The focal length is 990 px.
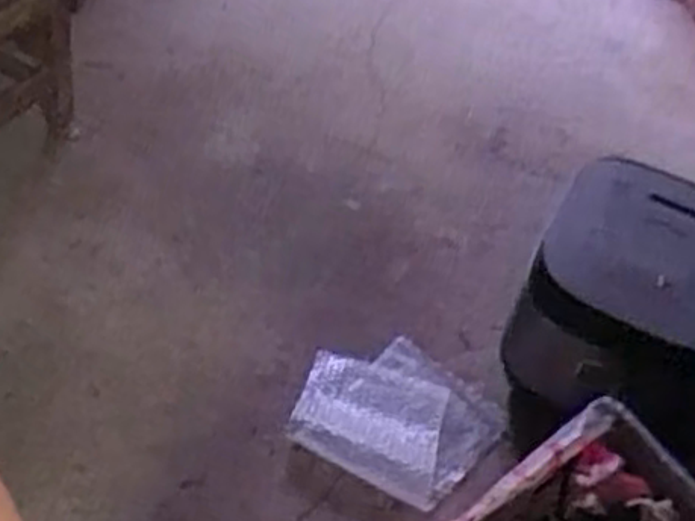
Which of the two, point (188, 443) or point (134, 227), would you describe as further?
point (134, 227)

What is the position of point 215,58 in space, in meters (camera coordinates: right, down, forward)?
(-0.218, -0.335, 1.623)

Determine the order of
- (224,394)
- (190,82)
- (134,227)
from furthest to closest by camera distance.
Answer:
(190,82), (134,227), (224,394)

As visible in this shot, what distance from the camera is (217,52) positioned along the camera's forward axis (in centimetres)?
162.9

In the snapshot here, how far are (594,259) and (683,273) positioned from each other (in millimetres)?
131

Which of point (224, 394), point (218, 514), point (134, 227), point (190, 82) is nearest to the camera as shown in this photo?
point (218, 514)

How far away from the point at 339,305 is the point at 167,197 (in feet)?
0.969

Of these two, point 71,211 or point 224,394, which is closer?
point 224,394

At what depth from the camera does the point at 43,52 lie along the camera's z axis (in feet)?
4.596

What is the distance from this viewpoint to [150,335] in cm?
126.9

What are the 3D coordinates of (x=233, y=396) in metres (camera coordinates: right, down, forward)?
(-0.141, 0.167, 1.227)

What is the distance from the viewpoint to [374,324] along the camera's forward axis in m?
1.360

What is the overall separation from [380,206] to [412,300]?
0.191 metres

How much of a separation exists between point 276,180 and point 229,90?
0.191 meters

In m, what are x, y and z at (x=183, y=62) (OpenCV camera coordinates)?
(-0.266, -0.321, 1.590)

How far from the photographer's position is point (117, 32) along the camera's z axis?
1.566 meters

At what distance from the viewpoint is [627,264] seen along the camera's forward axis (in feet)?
3.933

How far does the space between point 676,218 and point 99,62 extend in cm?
89.2

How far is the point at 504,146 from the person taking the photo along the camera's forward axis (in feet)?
5.256

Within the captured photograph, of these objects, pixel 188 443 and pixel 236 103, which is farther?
pixel 236 103

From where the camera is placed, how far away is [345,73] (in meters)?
1.670

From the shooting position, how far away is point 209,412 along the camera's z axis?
1.217 metres

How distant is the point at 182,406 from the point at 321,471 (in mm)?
189
